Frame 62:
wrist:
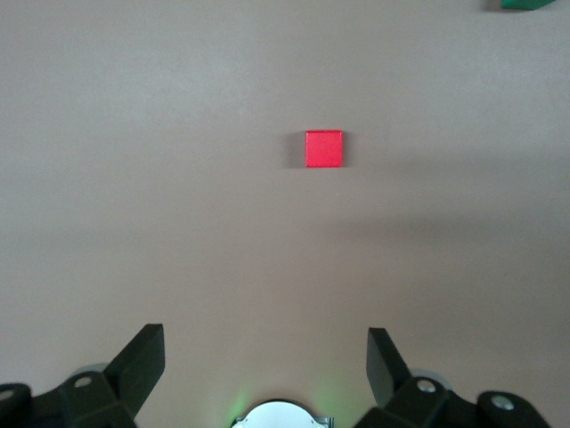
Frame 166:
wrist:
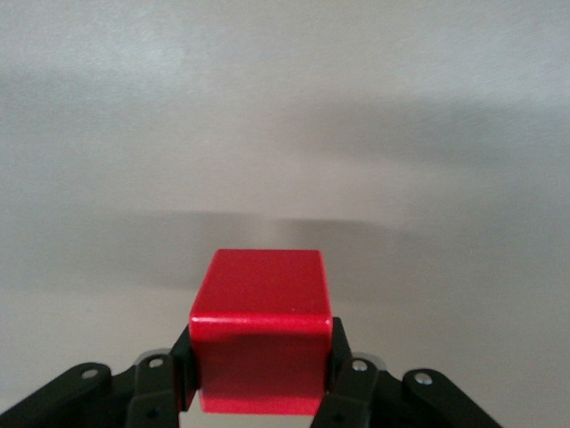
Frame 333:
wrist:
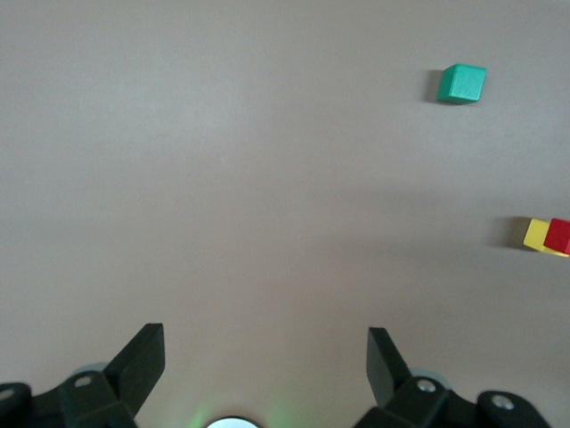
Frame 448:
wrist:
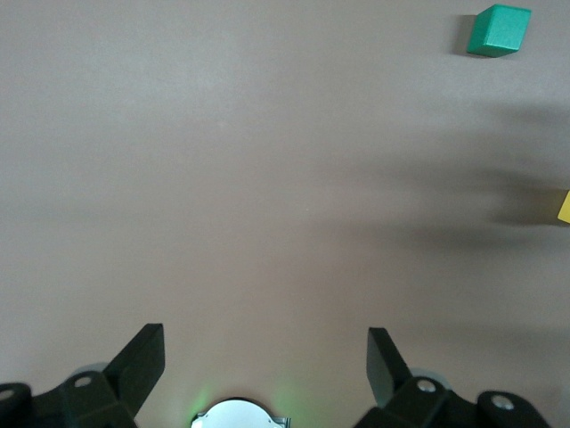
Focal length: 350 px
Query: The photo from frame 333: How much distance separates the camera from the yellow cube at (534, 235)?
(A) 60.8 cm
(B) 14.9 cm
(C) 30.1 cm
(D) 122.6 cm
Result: (A)
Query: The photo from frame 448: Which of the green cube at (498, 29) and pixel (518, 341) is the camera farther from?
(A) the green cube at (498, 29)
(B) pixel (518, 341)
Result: (B)
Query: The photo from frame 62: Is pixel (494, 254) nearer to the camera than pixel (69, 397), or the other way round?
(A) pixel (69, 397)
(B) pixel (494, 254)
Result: (A)
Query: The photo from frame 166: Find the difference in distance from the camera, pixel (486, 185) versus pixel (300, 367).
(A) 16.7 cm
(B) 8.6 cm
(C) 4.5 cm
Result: (B)
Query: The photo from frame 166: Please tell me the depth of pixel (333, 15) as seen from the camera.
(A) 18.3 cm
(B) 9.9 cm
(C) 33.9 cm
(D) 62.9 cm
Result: (A)
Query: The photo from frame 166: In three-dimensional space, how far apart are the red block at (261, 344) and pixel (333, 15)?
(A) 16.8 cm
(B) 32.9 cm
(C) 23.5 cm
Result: (A)
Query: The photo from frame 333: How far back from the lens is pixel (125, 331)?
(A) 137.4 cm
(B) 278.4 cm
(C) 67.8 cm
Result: (C)
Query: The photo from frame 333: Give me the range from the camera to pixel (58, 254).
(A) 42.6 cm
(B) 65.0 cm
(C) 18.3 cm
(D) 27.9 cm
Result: (B)
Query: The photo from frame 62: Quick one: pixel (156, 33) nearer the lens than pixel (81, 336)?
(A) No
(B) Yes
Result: (B)
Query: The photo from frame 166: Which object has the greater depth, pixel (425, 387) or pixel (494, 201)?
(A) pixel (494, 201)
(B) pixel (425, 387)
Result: (A)
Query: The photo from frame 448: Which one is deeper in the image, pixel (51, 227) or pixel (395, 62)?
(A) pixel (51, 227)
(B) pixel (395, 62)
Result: (A)
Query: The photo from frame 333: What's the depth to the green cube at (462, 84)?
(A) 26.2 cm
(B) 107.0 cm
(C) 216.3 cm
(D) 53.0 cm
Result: (D)
